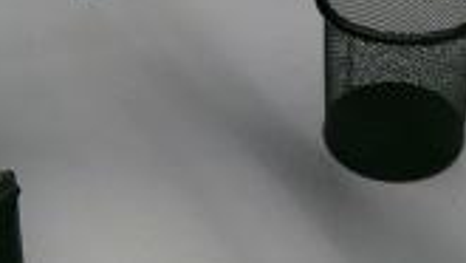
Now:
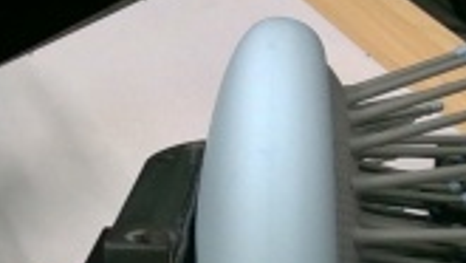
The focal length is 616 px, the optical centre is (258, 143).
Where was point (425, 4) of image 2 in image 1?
hidden
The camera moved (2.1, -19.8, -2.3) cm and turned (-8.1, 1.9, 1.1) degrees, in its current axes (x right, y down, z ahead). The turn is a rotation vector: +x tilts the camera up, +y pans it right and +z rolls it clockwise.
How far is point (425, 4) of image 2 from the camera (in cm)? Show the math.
Match in image 1: hidden, so can't triangulate
Depth by eye: about 160.6 cm
